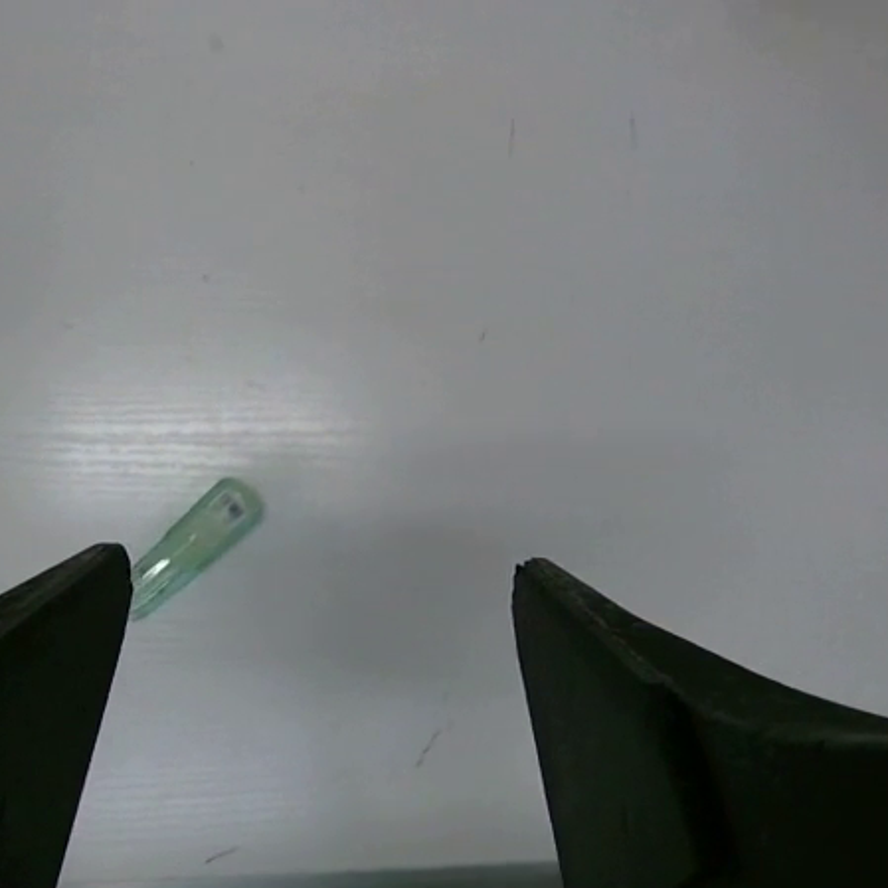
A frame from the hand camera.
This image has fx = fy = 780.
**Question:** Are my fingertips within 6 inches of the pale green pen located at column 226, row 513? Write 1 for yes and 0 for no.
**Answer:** 0

